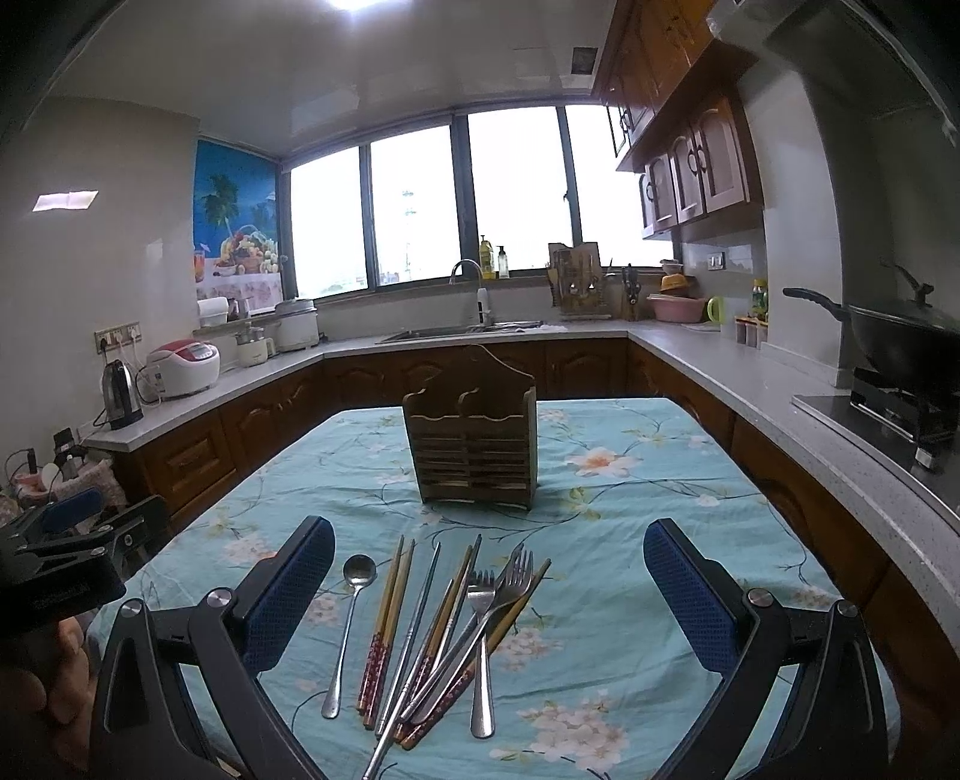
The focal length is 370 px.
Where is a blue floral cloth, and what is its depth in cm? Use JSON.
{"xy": [601, 683], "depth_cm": 19.5}
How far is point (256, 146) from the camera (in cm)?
160.1
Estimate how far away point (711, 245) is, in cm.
150.7
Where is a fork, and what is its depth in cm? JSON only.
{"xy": [481, 591], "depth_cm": 29.9}
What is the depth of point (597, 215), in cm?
194.4
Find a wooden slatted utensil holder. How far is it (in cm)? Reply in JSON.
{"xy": [471, 420], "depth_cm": 40.3}
